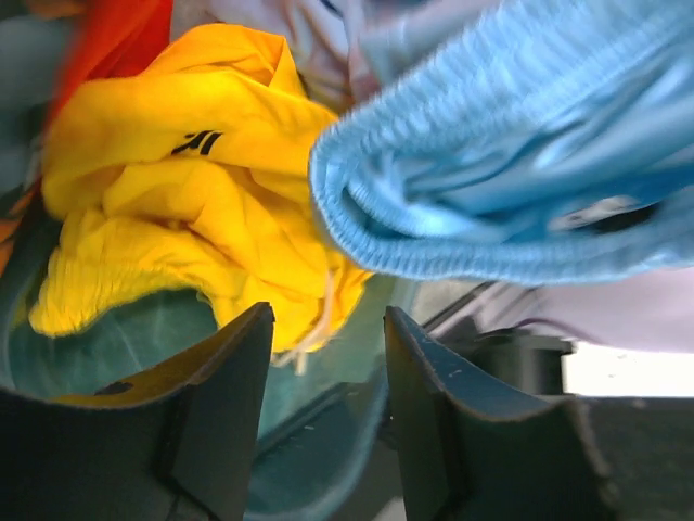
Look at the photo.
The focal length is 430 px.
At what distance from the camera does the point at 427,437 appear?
around 7.1 cm

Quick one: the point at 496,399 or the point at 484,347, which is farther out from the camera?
the point at 484,347

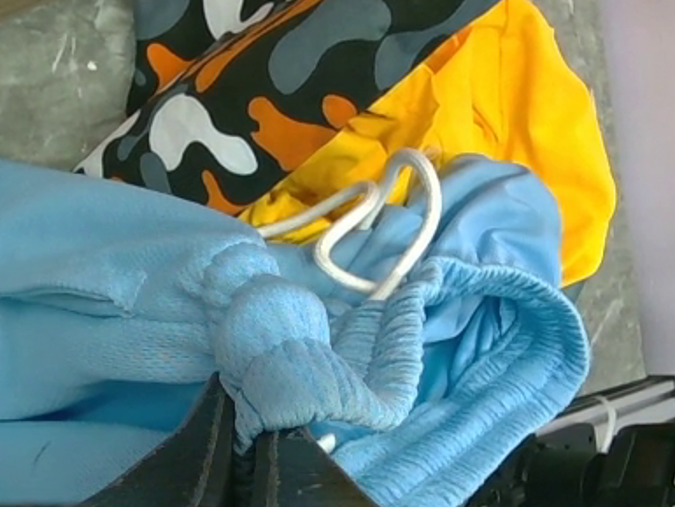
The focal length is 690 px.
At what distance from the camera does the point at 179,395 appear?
around 19.1 cm

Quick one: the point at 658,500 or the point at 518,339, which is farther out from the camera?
the point at 658,500

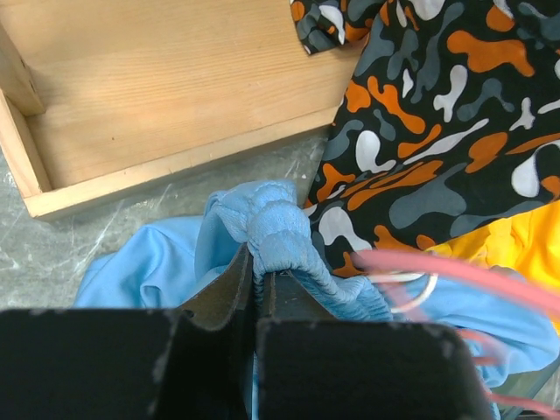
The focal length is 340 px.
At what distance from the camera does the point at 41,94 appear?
around 30.4 cm

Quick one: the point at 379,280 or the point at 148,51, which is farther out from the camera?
the point at 148,51

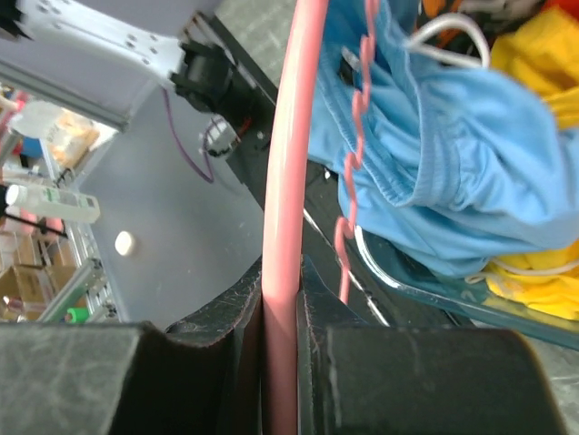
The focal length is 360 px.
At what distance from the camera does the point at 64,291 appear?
around 77.5 cm

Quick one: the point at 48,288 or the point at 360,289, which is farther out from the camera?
the point at 48,288

